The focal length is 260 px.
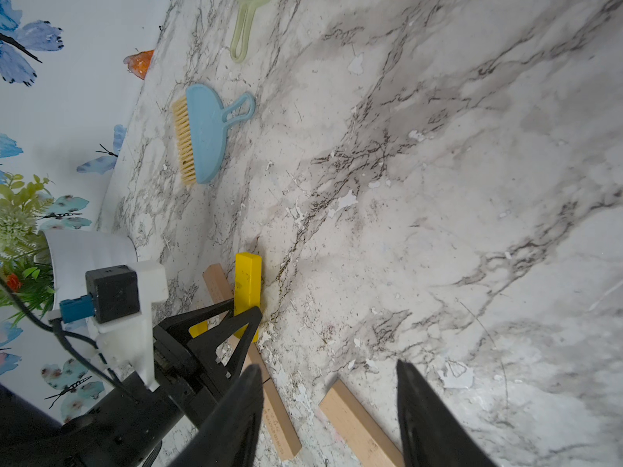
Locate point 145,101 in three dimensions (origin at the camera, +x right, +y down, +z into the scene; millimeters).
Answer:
(-279, -207, 451)

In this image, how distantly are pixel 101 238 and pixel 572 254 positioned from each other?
616 mm

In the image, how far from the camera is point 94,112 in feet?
1.58

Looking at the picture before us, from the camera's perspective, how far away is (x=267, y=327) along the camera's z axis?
0.31 meters

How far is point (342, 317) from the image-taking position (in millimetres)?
246

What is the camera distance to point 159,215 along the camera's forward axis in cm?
44.7

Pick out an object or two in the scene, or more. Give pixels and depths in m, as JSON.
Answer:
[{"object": "blue plug", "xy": [76, 309], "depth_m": 0.179}]

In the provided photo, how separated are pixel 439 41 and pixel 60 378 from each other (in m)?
1.00

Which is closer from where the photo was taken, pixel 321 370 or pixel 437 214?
pixel 437 214

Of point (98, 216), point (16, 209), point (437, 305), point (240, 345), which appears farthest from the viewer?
point (98, 216)

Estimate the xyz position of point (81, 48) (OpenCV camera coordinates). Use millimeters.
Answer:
(-344, -258, 405)

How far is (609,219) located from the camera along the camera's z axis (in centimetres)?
13.7

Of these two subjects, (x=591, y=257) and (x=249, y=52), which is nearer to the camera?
(x=591, y=257)

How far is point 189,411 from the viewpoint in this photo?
0.662ft

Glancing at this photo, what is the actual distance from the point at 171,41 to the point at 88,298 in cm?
36.9

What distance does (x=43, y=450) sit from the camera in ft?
0.53

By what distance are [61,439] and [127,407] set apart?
3.4cm

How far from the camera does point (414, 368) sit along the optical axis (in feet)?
0.30
